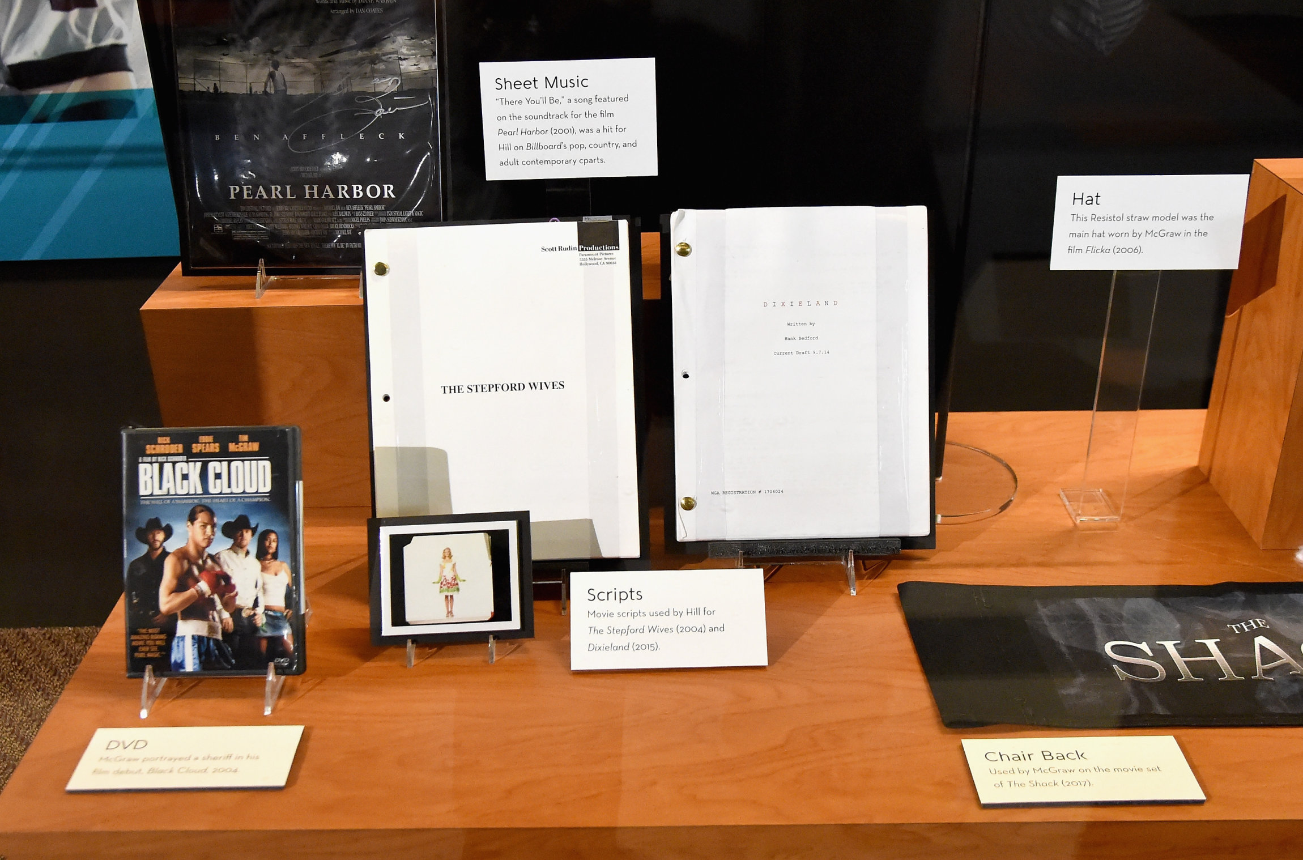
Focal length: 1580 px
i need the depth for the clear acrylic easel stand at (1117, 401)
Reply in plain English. Somewhere near 4.6 feet.
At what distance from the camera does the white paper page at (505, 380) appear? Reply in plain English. Approximately 4.2 feet.
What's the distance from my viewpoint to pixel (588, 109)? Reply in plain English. The depth is 4.3 feet.
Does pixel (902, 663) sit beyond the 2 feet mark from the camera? Yep
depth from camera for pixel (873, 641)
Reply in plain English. Maybe 4.1 feet.
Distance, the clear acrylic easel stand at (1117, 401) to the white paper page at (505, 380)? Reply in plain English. roughly 1.8 feet
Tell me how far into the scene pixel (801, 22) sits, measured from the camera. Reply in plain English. 4.4 feet or so.
